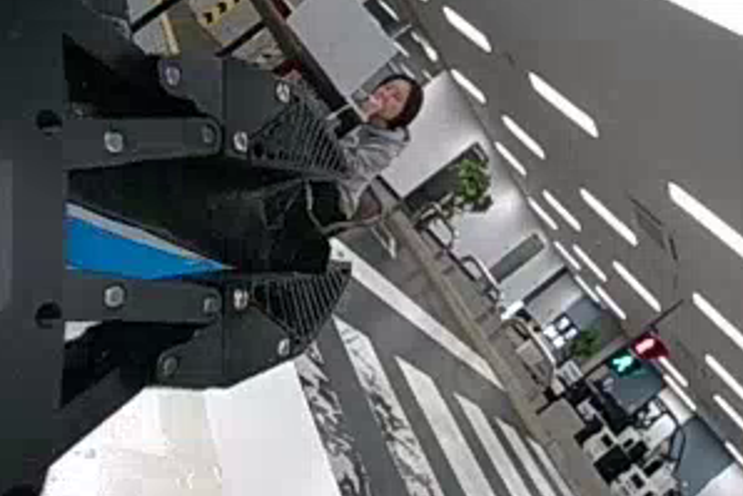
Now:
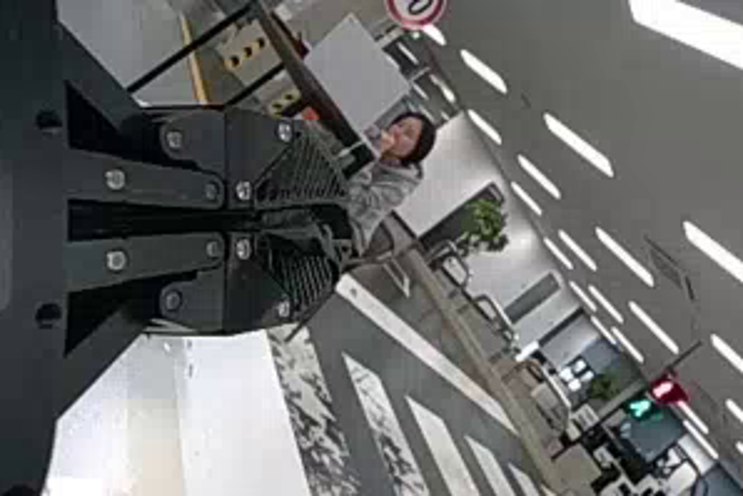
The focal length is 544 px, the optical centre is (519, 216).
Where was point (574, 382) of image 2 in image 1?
[558, 339]
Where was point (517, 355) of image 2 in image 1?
[502, 313]
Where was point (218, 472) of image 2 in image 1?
[240, 435]
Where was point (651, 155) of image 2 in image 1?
[637, 116]
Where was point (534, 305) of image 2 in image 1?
[519, 265]
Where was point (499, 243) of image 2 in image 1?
[484, 203]
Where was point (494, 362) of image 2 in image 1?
[481, 322]
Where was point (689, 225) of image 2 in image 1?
[673, 186]
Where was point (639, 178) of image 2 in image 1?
[624, 138]
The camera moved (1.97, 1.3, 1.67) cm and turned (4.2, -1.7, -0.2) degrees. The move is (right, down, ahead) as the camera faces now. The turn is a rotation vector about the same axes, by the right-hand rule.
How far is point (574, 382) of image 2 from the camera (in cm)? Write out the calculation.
In image 1: (558, 339)
Lens distortion: small
Corrected for the turn = (558, 339) rotated by (-4.2, 1.7, 0.2) degrees = (575, 382)
Shift in x = 575 - 574 = 1 px, too small to triangulate
Estimated depth ≈ 773.3 cm
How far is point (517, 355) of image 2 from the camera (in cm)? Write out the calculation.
In image 1: (502, 313)
Lens distortion: small
Corrected for the turn = (502, 313) rotated by (-4.2, 1.7, 0.2) degrees = (518, 355)
Shift in x = 518 - 517 = 1 px, too small to triangulate
Estimated depth ≈ 769.9 cm
